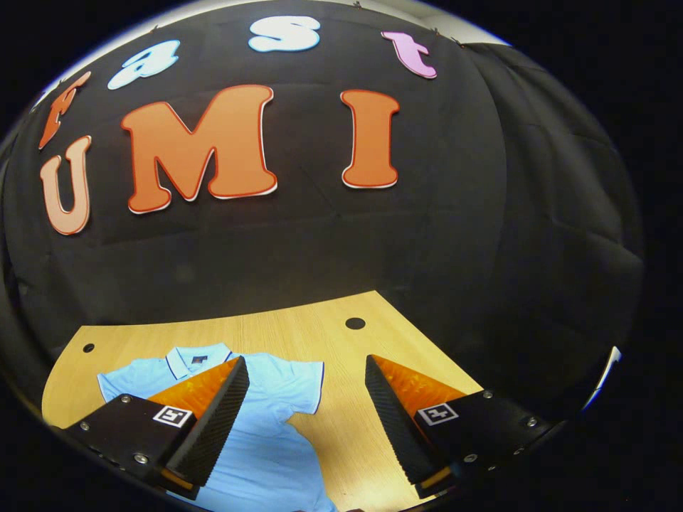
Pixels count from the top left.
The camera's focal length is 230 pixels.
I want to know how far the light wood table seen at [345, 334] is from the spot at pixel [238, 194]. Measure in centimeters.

43.2 cm.

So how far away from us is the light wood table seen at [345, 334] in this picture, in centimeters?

51.2 cm.

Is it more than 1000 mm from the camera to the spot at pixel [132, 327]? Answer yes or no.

No.

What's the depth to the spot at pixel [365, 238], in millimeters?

602 mm.

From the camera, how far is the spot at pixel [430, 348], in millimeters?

439 mm.

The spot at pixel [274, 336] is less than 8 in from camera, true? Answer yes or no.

No.

